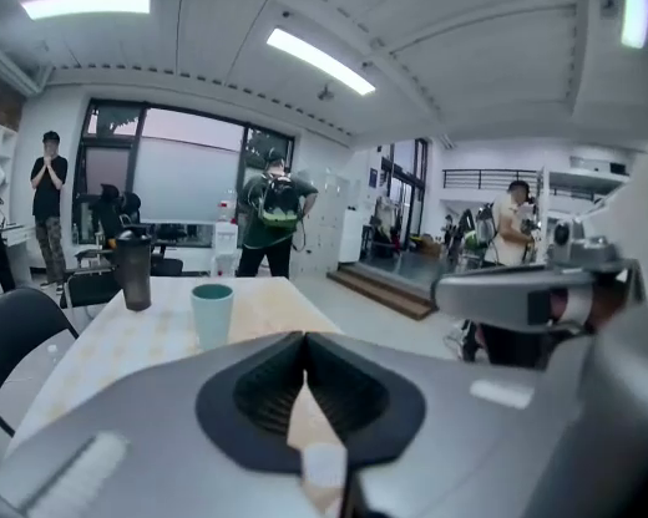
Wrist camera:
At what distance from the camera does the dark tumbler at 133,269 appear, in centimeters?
31 centimetres
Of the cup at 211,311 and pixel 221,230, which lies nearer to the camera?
the cup at 211,311
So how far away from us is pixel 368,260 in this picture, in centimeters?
403 centimetres
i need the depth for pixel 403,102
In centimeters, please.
209 centimetres
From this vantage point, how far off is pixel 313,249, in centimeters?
306 centimetres
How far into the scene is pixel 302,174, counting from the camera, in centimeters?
285 centimetres
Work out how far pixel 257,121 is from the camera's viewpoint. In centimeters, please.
247 centimetres
